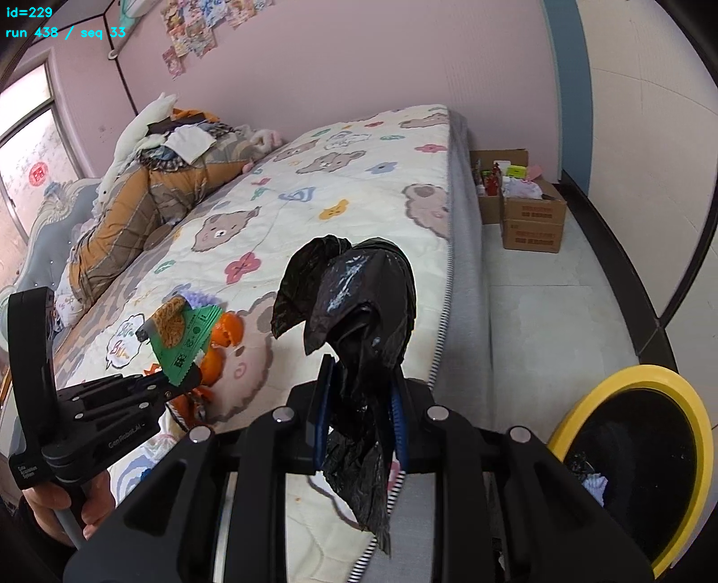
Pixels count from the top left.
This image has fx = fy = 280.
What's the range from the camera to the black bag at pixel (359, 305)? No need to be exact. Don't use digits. Eight centimetres.
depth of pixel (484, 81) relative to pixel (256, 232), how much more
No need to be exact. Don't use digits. Forty-three centimetres.
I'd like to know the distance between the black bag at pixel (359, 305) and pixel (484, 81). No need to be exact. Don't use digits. One hundred fifty-six centimetres.
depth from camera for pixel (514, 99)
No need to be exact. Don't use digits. One hundred two centimetres.
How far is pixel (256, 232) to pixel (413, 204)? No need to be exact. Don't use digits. Thirty-four centimetres.
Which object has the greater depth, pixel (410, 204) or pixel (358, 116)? Pixel (358, 116).
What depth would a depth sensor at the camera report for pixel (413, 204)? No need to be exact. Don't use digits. Forty-four centimetres.
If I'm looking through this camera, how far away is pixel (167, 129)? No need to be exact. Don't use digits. One hundred four centimetres.
